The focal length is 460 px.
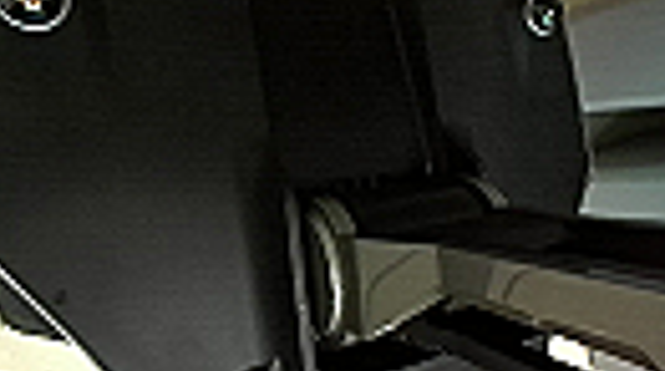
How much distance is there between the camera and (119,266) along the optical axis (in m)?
0.377

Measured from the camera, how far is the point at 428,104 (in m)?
0.508

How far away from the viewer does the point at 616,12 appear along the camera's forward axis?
780 millimetres

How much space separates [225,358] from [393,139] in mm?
277

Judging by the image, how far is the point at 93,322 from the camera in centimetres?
37.0

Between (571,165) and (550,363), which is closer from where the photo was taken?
(550,363)

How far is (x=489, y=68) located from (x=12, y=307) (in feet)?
1.704

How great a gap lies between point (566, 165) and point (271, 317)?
41.1cm

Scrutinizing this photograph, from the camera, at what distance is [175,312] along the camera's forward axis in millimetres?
386

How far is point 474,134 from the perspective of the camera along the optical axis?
1.691 feet

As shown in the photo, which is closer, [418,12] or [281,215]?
[281,215]

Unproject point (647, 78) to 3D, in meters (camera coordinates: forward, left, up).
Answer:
(0.765, -0.532, 0.181)

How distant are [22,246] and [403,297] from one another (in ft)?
0.946

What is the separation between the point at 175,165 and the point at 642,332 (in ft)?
1.122

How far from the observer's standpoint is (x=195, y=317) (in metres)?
0.390

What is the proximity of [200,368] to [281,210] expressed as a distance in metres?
0.149

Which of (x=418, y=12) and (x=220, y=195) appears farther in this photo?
(x=418, y=12)

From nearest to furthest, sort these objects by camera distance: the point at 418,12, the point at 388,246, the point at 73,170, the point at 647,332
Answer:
the point at 647,332 → the point at 388,246 → the point at 73,170 → the point at 418,12

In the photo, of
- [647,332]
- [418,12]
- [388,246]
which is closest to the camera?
[647,332]

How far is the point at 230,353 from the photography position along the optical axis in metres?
0.396

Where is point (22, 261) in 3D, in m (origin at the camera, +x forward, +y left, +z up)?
(0.356, 0.235, -0.058)

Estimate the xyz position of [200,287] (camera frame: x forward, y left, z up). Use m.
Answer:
(0.391, 0.111, -0.086)

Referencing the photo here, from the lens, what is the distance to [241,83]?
415 mm
